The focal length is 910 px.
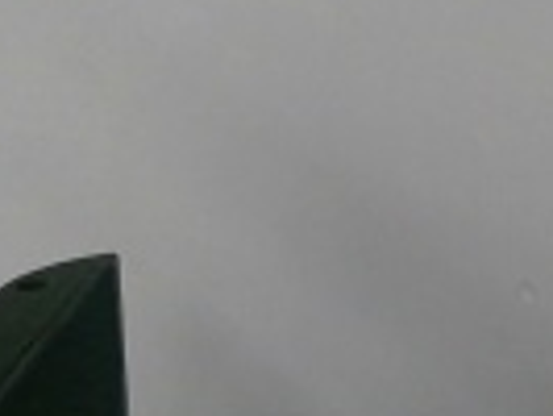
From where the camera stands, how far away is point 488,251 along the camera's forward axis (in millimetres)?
136

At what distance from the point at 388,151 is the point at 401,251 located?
0.058ft

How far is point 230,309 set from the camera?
0.447ft

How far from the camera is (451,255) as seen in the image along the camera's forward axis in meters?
0.136

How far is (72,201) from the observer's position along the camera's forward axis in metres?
0.148

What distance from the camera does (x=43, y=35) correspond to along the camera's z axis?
6.46 inches

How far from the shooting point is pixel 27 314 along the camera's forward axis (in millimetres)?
83

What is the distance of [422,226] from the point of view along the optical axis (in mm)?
139

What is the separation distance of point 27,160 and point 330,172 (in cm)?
5.0

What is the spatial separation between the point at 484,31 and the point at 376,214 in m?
0.040

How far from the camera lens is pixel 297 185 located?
5.70 inches

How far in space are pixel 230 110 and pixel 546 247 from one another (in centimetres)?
5.6

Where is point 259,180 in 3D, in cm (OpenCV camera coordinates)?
(-0.2, -0.4, 14.6)

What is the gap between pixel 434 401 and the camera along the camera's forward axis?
12.6cm

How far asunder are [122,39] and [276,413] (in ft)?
0.238

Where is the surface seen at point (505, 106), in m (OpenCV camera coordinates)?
(0.038, -0.017, 0.148)

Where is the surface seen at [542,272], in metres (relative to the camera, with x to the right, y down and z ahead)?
(0.040, 0.010, 0.133)
